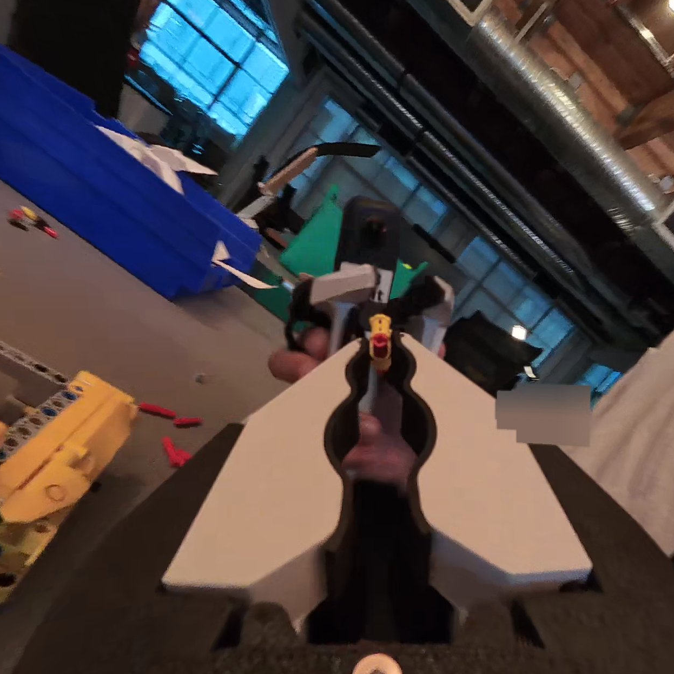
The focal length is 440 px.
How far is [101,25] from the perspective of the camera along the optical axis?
137.3 centimetres

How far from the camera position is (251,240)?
68.6 centimetres

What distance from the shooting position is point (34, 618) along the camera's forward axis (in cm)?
15.5

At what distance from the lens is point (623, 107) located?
12.413ft

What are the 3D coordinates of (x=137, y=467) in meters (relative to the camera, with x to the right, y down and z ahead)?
(-0.108, 0.075, 0.250)

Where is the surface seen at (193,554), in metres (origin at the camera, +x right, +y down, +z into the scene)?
(-0.022, 0.034, 0.068)

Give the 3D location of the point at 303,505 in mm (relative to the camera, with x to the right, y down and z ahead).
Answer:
(-5, 30, 75)

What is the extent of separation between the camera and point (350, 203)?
0.317 m

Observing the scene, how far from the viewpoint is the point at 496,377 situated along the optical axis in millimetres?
1252

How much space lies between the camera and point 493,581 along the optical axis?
0.194 feet

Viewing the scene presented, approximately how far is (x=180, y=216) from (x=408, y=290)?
348 millimetres

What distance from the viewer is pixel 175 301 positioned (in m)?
0.522

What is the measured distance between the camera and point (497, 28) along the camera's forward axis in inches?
126.03
